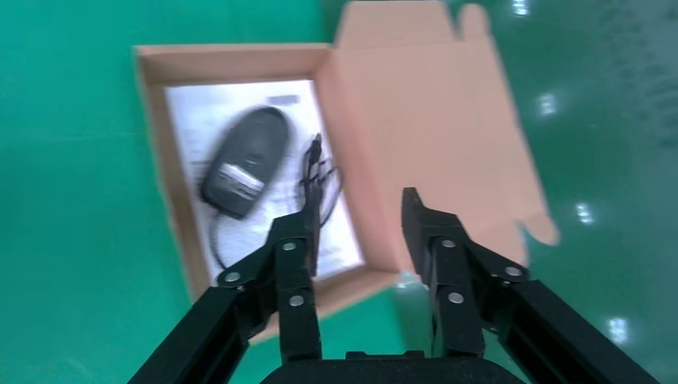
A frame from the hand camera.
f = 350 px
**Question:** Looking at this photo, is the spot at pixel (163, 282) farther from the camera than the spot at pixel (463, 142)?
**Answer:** Nope.

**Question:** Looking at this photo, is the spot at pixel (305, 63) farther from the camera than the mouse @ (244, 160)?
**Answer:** Yep.

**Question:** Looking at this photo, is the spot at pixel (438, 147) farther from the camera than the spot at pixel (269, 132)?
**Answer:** Yep.

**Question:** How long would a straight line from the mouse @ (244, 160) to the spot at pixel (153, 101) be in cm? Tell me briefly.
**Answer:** Just about 9.8 cm.

